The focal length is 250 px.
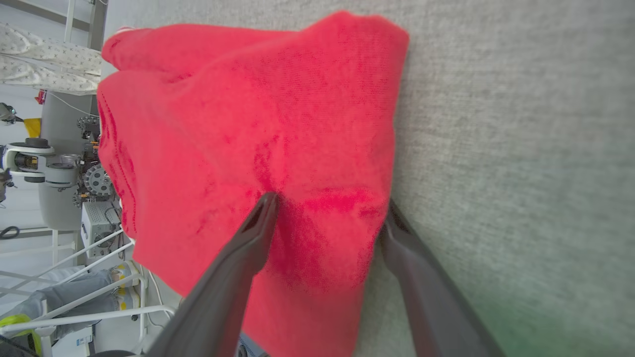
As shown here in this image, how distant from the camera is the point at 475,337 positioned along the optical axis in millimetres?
53
